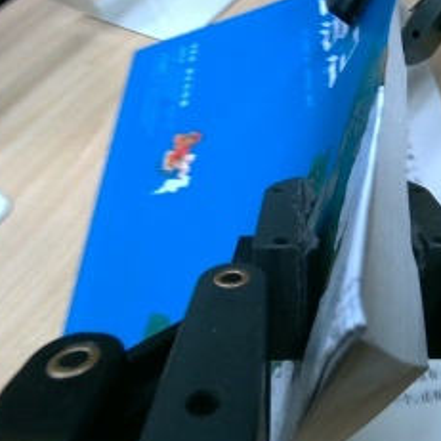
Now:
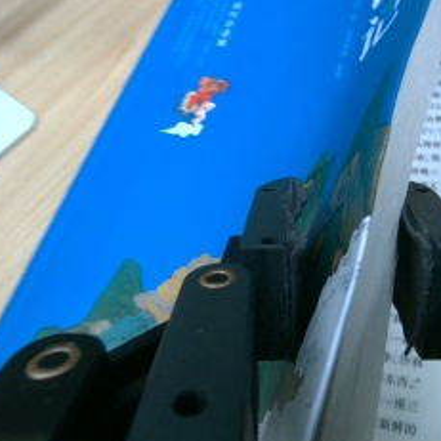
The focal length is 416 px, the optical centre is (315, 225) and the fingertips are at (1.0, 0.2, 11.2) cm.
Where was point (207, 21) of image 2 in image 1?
[166, 89]
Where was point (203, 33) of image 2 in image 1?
[165, 98]
